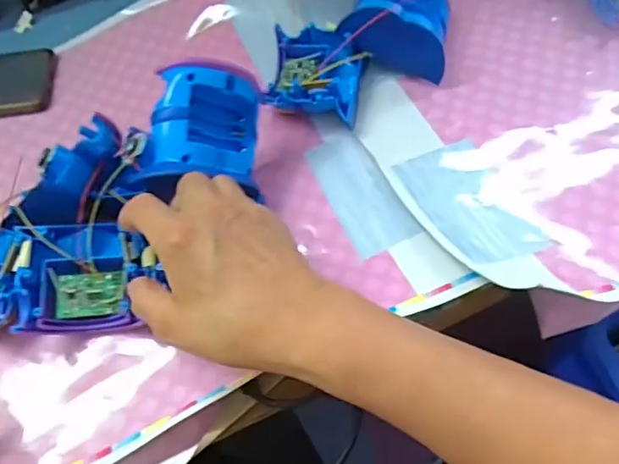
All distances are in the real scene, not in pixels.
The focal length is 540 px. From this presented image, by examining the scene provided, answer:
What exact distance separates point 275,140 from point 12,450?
284 millimetres

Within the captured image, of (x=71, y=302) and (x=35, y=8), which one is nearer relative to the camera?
(x=71, y=302)

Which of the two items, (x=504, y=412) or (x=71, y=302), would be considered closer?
(x=504, y=412)

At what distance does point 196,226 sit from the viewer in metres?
0.284

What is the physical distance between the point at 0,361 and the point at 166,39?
12.54 inches

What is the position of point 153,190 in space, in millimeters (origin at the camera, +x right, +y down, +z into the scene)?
(-102, -27, 353)

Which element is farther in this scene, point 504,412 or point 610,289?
point 610,289

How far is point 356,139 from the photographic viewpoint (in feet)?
1.418

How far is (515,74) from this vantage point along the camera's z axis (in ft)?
1.498

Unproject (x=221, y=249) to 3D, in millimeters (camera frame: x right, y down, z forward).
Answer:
(-46, 9, 283)

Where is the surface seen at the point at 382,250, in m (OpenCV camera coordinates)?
(0.052, 0.013, 0.384)

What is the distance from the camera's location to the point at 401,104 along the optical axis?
44.2 centimetres

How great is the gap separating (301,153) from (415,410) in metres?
0.231

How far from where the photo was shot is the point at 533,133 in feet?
1.385

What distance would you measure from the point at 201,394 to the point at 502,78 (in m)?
0.347

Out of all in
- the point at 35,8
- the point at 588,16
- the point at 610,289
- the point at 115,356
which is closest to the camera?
the point at 610,289

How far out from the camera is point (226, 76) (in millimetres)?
369

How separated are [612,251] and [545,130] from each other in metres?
0.109

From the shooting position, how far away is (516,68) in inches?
18.16

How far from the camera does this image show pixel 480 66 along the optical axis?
46.2cm

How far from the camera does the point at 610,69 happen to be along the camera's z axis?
0.453 meters

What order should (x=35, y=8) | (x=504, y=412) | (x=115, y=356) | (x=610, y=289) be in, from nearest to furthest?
(x=504, y=412) → (x=610, y=289) → (x=115, y=356) → (x=35, y=8)

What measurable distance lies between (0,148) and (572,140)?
0.474 meters
